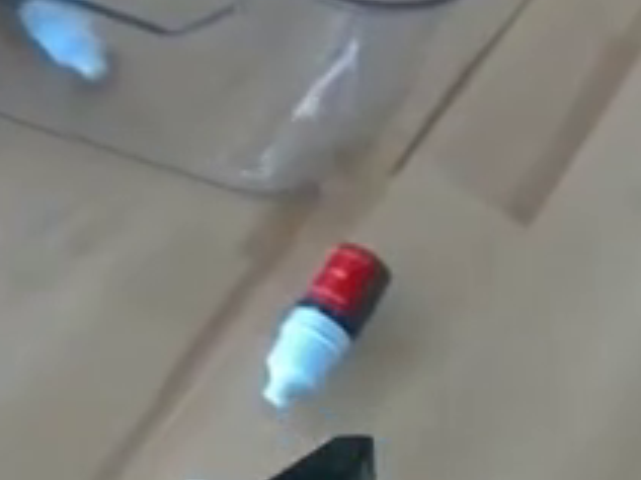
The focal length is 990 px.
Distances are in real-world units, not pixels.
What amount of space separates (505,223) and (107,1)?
0.447 feet

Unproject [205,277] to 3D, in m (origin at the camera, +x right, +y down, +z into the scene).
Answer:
(-0.030, 0.011, 0.283)

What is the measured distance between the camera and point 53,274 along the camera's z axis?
27.5 centimetres

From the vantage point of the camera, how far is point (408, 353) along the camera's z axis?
285 millimetres

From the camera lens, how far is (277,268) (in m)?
0.288

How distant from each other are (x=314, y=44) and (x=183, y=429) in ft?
0.430

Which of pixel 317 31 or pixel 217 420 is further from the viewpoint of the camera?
pixel 317 31

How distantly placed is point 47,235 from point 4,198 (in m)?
0.015

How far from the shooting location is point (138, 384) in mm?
267

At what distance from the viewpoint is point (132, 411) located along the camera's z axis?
0.263 meters

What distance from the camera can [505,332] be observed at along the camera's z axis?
11.59 inches

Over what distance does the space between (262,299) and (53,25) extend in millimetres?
94

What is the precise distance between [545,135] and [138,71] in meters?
0.130

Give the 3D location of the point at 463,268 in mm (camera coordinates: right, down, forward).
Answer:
(44, 9, 301)

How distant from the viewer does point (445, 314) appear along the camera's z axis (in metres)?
0.293

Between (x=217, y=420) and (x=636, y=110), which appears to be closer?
(x=217, y=420)

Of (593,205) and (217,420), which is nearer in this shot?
(217,420)

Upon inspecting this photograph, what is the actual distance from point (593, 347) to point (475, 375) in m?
0.042

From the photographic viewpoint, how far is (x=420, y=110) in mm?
322

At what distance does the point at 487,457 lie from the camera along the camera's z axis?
0.277 m

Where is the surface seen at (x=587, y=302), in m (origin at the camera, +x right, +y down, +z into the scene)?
(0.085, 0.020, 0.305)
